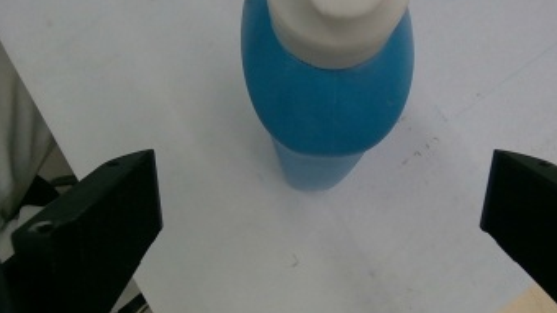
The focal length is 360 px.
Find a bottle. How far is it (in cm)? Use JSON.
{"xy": [328, 41], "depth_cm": 7.6}
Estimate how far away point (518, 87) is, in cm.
26.8
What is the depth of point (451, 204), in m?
0.254
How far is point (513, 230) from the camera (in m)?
0.088
